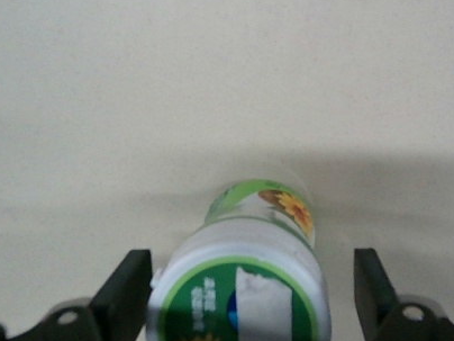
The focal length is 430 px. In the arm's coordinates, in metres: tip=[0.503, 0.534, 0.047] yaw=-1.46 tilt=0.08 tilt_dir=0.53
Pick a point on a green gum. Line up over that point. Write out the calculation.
Green gum: at (243, 302)
Where the gripper would land: (254, 259)
Offset right in the picture ≈ 0.000 m
Offset up in the picture ≈ 0.001 m
Picture right, in the arm's axes = (cos(yaw), sin(yaw)) = (cos(-1.46), sin(-1.46)) = (0.111, -0.994)
Picture up, in the arm's axes = (-sin(yaw), cos(yaw)) = (0.994, 0.111)
Move = offset right * picture right + offset up * picture up = 0.000 * (0.111, -0.994) + 0.001 * (0.994, 0.111) = (0.001, 0.000) m
Target = tip + move = (0.503, 0.534) + (0.001, 0.000) = (0.504, 0.534) m
Length of the move = sqrt(0.001^2 + 0.000^2) = 0.001 m
Already lined up (within 0.02 m)? 0.001 < 0.02, so yes
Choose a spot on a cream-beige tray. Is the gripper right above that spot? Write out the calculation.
Cream-beige tray: at (254, 43)
Where the gripper would land: (254, 259)
Offset right in the picture ≈ -0.003 m
Offset up in the picture ≈ 0.083 m
Picture right, in the arm's axes = (cos(yaw), sin(yaw)) = (cos(-1.46), sin(-1.46)) = (0.111, -0.994)
Picture up, in the arm's axes = (-sin(yaw), cos(yaw)) = (0.994, 0.111)
Move = offset right * picture right + offset up * picture up = -0.003 * (0.111, -0.994) + 0.083 * (0.994, 0.111) = (0.082, 0.012) m
Target = tip + move = (0.503, 0.534) + (0.082, 0.012) = (0.585, 0.546) m
Length of the move = sqrt(0.082^2 + 0.012^2) = 0.083 m
Lined up (within 0.02 m)? 0.083 >= 0.02, so no
